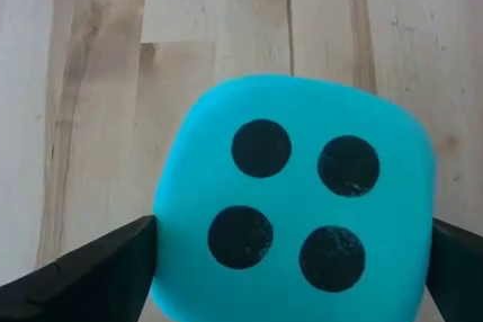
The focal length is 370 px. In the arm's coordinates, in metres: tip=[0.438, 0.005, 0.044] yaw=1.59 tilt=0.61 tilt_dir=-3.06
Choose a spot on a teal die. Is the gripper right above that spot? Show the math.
Teal die: at (292, 220)
Spot straight below the gripper: (288, 230)
Offset right in the image ≈ 0.000 m
Offset up in the image ≈ 0.002 m
Image right, in the arm's axes = (cos(yaw), sin(yaw)) = (cos(1.59), sin(1.59)) = (-0.019, 1.000)
Image up, in the arm's axes = (-sin(yaw), cos(yaw)) = (-1.000, -0.019)
Move = offset right × image right + offset up × image up = 0.000 × (-0.019, 1.000) + 0.002 × (-1.000, -0.019) = (-0.002, 0.000) m
New position = tip + move = (0.438, 0.005) + (-0.002, 0.000) = (0.436, 0.005) m
Length of the move = √((-0.002)² + 0.000²) = 0.002 m
Lined up (within 0.02 m)? 0.002 < 0.02, so yes
